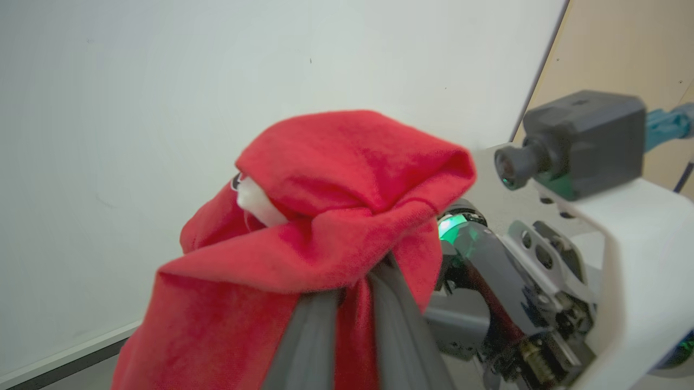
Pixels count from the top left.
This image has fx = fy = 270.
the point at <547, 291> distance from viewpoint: 11.0 centimetres.
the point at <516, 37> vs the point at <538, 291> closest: The point at <538, 291>.
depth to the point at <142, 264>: 52.4 centimetres.
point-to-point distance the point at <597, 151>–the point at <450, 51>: 94.4 centimetres.
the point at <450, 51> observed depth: 85.4 centimetres.
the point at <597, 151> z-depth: 8.9 centimetres.
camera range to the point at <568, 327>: 10.0 centimetres.
